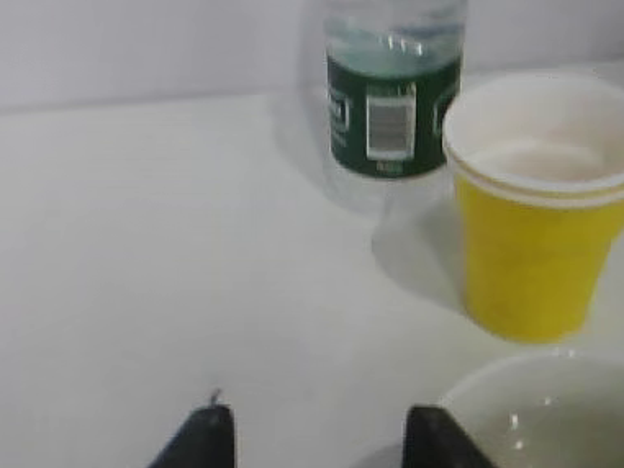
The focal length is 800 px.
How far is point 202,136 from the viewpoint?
0.439 metres

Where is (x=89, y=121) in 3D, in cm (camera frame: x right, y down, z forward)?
(-12.7, -6.4, 45.8)

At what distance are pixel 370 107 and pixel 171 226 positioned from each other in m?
0.112

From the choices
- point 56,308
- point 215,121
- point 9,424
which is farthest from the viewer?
point 215,121

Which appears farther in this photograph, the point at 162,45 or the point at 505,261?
the point at 162,45

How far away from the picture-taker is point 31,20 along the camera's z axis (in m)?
0.440

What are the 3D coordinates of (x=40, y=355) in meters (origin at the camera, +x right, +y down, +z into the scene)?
(-0.108, 0.048, 0.317)

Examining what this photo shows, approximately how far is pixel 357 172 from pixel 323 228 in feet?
0.103

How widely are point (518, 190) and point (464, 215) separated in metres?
0.037

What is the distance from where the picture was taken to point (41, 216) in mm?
389

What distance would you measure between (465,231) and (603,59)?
0.244 meters

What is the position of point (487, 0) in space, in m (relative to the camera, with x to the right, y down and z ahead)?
(0.099, -0.131, 0.461)

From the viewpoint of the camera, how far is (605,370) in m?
0.206

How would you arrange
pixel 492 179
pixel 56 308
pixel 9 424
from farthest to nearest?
pixel 56 308, pixel 9 424, pixel 492 179

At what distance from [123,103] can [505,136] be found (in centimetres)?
24.9

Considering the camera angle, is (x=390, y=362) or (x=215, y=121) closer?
(x=390, y=362)

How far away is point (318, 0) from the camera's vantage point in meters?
0.446

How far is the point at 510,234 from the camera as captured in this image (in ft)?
0.904

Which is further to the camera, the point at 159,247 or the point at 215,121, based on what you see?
the point at 215,121

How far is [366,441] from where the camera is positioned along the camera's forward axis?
0.278m

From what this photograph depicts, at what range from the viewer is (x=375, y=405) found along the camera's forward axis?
0.952 ft

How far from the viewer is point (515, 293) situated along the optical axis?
296 millimetres

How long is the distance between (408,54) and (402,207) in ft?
0.247
